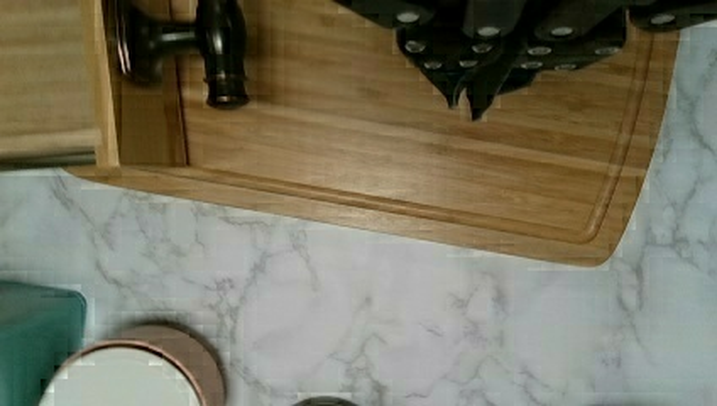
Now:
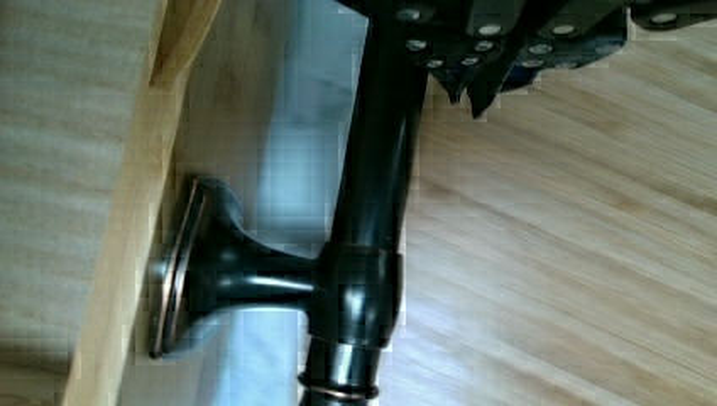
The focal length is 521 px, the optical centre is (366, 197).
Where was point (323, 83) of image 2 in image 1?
out of view
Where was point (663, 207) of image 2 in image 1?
out of view
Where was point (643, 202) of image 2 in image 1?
out of view
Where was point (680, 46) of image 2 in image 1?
out of view
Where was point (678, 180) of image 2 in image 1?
out of view
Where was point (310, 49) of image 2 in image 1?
out of view
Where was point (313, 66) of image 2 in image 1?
out of view
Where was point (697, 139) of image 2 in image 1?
out of view
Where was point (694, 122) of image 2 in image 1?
out of view
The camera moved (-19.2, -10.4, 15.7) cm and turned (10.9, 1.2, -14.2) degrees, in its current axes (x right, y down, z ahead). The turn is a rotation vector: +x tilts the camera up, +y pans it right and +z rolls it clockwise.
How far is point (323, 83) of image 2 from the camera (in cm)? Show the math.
Match in image 1: out of view, so can't triangulate
Depth ≈ 25.7 cm
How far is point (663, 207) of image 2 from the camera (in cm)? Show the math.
Match in image 1: out of view, so can't triangulate
Depth ≈ 23.1 cm
